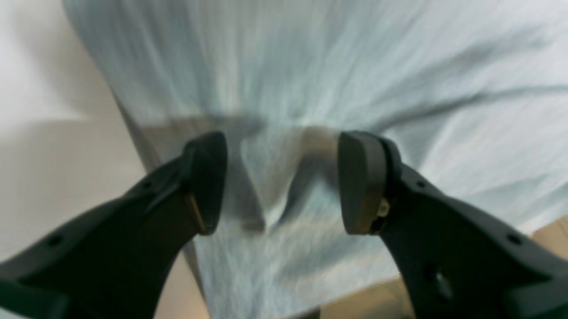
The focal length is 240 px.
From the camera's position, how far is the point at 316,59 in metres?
0.143

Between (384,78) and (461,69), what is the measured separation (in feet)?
0.217

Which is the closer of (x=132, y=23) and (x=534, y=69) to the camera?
(x=132, y=23)

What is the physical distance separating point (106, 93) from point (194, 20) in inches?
2.40

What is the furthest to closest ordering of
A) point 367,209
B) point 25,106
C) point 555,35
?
point 555,35
point 25,106
point 367,209

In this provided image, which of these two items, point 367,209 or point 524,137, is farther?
point 524,137

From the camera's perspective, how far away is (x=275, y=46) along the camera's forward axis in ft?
0.450

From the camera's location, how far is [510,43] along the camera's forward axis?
17.6 centimetres

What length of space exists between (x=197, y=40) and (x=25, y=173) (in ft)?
0.399

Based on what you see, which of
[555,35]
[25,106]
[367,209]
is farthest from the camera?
[555,35]

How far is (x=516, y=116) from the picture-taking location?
0.195 meters

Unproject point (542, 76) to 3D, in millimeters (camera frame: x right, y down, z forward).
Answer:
(209, -70, 194)

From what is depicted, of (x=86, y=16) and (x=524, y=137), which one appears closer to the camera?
(x=86, y=16)

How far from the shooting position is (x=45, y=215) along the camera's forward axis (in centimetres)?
14.2

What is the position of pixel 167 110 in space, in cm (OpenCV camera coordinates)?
(-6.7, -2.8, 13.3)

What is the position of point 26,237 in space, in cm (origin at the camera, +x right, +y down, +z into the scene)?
(-16.0, 4.6, 14.4)

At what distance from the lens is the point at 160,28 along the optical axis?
12.1 cm

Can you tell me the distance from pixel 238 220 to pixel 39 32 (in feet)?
0.481

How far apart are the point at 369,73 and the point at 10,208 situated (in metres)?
0.229

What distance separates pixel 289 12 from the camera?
13.3cm

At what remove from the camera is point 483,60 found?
17.6 centimetres

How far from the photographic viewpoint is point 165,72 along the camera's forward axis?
0.421ft

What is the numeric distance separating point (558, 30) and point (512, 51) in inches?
1.82
